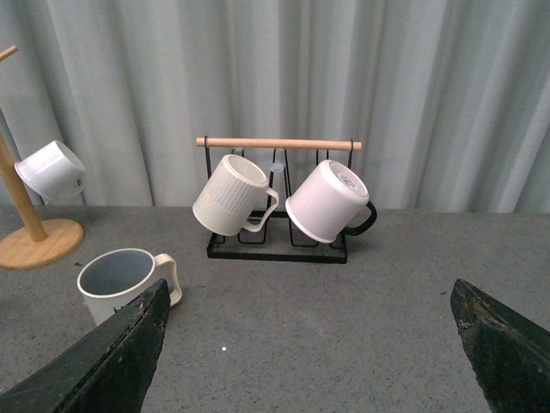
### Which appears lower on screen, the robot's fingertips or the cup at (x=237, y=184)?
the robot's fingertips

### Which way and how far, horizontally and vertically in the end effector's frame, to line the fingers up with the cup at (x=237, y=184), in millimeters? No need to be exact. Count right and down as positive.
-61, 134

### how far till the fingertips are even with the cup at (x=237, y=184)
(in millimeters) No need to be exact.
346

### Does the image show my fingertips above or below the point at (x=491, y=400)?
above

